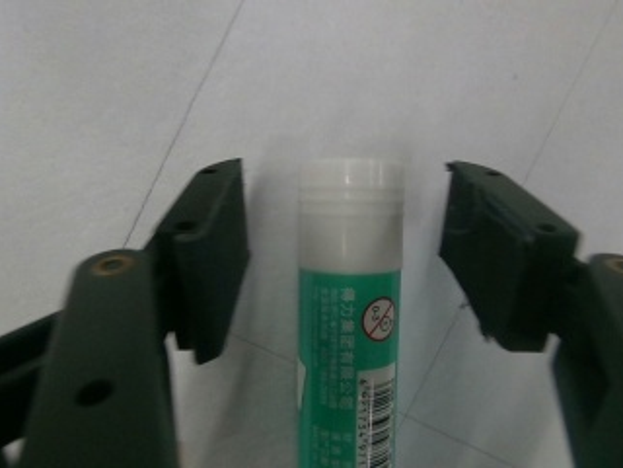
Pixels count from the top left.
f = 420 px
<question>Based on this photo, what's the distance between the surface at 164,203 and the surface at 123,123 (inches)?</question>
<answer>0.9</answer>
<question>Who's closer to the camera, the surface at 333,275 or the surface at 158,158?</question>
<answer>surface at 333,275</answer>
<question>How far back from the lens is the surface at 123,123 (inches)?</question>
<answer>4.5</answer>
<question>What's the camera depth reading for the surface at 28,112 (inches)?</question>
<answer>4.5</answer>
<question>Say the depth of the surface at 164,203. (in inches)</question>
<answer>4.6</answer>
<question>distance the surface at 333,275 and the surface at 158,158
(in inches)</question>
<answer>2.4</answer>
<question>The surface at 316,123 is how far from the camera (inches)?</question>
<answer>4.5</answer>
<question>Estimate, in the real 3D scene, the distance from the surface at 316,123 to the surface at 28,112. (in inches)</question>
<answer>3.1</answer>
